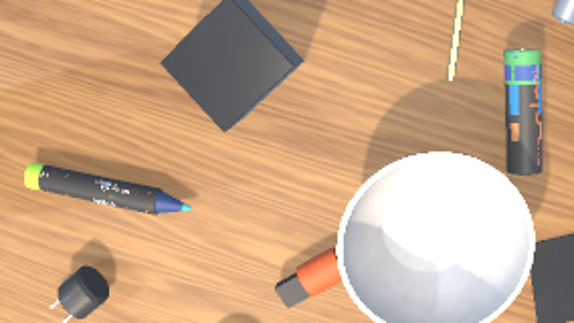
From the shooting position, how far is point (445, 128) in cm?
35.2

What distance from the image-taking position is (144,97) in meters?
0.37

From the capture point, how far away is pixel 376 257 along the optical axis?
0.36 m

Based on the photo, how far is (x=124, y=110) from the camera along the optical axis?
37.4 centimetres

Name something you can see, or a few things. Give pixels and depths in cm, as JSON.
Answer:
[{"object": "block", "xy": [231, 61], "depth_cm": 31.0}, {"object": "bowl", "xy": [435, 245], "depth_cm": 36.4}, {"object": "battery", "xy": [522, 110], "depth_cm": 32.4}, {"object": "marker", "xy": [102, 190], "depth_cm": 37.0}, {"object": "plug", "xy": [310, 279], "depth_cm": 36.3}]

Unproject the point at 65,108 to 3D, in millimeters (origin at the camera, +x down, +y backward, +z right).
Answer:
(-34, -379, -139)

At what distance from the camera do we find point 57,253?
40.1cm

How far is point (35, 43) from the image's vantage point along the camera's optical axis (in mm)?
372

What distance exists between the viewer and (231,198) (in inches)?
14.86

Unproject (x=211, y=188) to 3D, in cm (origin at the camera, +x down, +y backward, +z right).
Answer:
(1.6, -37.8, -4.6)

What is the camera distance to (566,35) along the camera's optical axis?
331 mm
